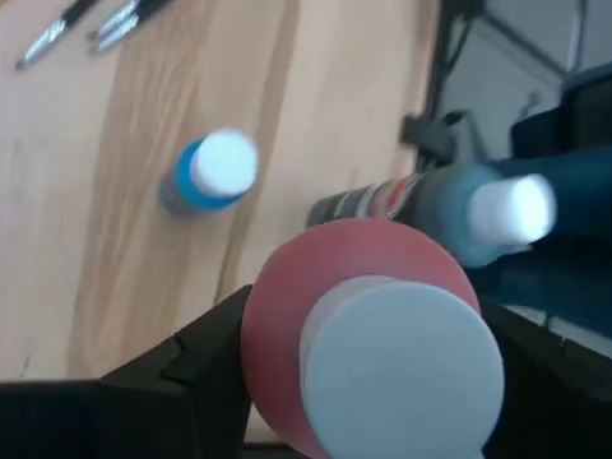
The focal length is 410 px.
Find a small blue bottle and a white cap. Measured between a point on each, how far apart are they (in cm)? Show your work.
Small blue bottle: at (209, 180), depth ≈ 16.8 cm
White cap: at (226, 157), depth ≈ 17.2 cm
Difference in the image plane ≈ 1.2 cm
Depth difference = 17.2 - 16.8 = 0.4 cm
Straight-line distance = √(difference in the image plane² + depth difference²) = √(1.2² + 0.4²) = 1.3 cm
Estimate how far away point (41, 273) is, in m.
0.220
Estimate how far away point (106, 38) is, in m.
0.237
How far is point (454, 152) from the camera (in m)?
0.369
